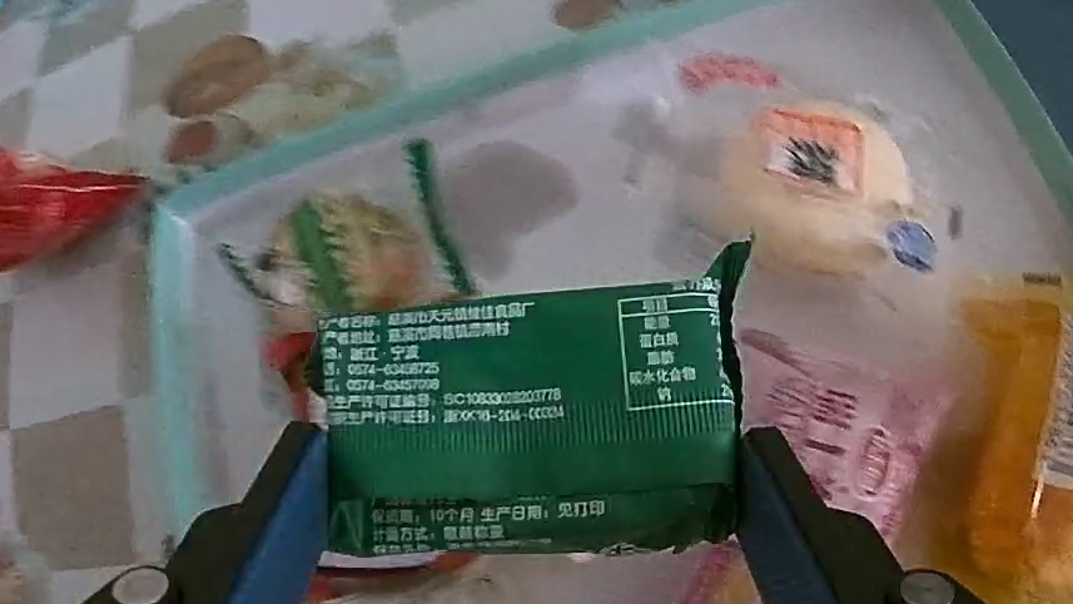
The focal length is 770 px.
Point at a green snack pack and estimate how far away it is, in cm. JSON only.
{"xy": [531, 416], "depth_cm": 11.6}
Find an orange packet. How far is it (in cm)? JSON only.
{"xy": [1057, 454], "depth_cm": 15.0}
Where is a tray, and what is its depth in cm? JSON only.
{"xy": [170, 354], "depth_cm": 23.6}
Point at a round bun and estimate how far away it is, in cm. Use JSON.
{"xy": [813, 178], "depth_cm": 19.5}
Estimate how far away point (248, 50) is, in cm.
31.6
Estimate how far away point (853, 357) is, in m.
0.22
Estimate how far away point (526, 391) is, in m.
0.12
